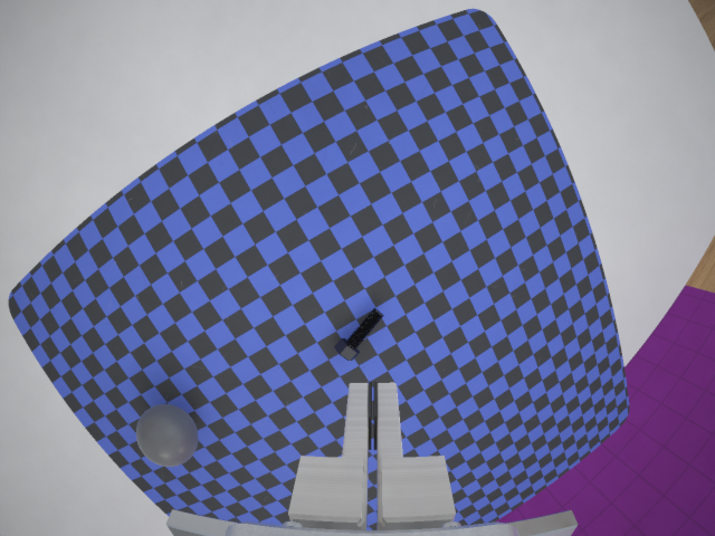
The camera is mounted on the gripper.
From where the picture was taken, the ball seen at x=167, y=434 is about 173 mm away.
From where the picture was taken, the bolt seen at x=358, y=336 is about 206 mm away.
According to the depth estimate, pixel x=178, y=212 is 189 mm from the camera.
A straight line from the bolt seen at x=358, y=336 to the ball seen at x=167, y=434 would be 125 mm long.
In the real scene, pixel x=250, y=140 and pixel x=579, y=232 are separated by 226 mm, point to point.
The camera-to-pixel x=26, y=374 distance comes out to 186 mm.
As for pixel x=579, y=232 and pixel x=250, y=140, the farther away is pixel x=579, y=232.
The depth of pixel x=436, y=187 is 208 mm.
